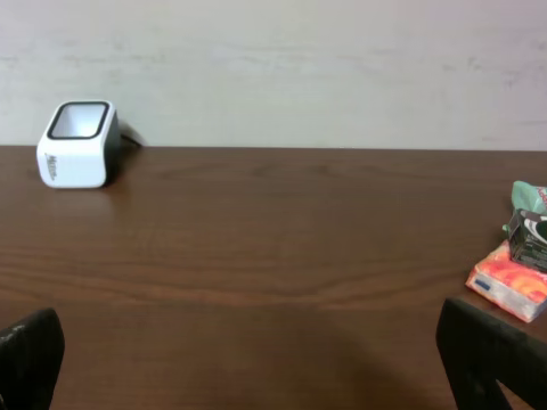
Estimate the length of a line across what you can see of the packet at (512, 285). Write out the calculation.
Real size ≈ 4.1 cm
Edge pixels: (499, 305), (525, 266)
Size in the image = √((525 - 499)² + (305 - 266)²) = 47 px
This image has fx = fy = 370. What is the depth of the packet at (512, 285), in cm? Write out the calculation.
Depth = focal length × real size / size in the image = 370 × 4.1 / 47 = 32.3 cm
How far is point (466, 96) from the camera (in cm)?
55.7
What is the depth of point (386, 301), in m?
0.323
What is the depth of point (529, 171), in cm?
53.6
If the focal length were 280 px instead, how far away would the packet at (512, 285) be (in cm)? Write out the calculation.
Depth = focal length × real size / size in the image = 280 × 4.1 / 47 = 24.4 cm
